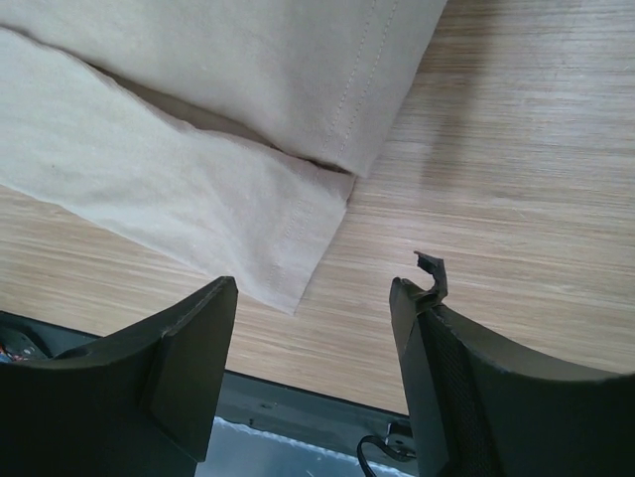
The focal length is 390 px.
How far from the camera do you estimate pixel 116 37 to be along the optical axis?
163 millimetres

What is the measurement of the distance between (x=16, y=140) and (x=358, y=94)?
0.690ft

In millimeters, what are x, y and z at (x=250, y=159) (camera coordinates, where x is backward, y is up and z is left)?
(-181, 37, 32)

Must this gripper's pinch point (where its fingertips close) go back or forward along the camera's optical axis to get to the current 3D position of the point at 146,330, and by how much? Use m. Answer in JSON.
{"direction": "back", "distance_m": 0.059}

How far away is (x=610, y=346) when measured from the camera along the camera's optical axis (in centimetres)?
20.0

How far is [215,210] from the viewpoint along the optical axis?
0.705 ft

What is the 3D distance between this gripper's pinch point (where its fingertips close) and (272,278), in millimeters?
90

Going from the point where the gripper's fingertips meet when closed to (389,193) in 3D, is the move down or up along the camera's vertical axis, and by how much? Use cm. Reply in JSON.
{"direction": "up", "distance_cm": 3.8}

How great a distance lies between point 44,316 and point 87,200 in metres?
0.243

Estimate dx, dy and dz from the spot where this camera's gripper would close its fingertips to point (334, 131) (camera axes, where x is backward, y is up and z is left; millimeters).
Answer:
(-14, 63, -9)

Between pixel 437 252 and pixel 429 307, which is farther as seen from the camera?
pixel 437 252

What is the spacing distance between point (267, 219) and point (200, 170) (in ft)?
0.138

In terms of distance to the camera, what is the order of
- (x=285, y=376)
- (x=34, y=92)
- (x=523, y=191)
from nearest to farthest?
(x=523, y=191), (x=34, y=92), (x=285, y=376)

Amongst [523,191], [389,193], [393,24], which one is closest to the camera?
[393,24]

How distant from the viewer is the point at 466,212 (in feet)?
0.563

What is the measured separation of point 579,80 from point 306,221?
126mm

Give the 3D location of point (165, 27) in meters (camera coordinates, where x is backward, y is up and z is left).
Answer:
(-0.155, 0.085, 0.062)

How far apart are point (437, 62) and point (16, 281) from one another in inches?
16.60

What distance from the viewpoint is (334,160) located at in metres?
0.172

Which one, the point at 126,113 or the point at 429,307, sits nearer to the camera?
the point at 429,307

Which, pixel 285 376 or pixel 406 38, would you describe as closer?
pixel 406 38

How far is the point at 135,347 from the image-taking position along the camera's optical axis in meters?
0.078

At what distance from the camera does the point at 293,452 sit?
1.449 ft

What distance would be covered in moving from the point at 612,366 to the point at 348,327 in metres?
0.148

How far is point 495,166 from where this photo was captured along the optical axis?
0.154m

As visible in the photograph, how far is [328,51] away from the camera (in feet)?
0.468

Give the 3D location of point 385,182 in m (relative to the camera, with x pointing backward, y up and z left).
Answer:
(-0.174, 0.025, -0.030)
